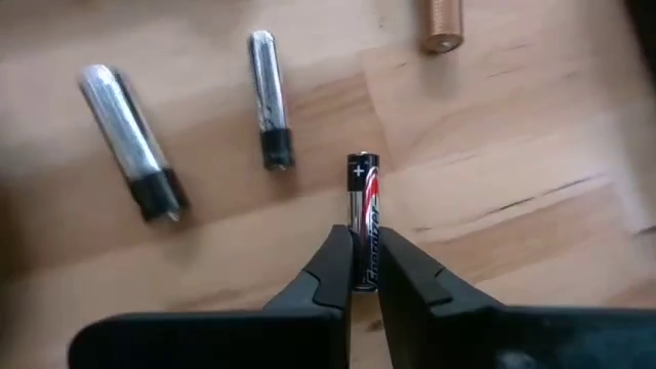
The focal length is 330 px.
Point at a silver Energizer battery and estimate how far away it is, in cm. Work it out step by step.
Position in the image: (363, 162)
Opposite edges: (363, 152), (363, 291)
Size in pixels = 291 - 152 = 139 px
Physical size ≈ 4.0 cm
Depth = focal length * physical size / size in pixels = 330 * 4.0 / 139 = 9.5 cm
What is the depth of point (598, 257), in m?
0.111
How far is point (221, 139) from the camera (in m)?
0.103
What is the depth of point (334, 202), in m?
0.105
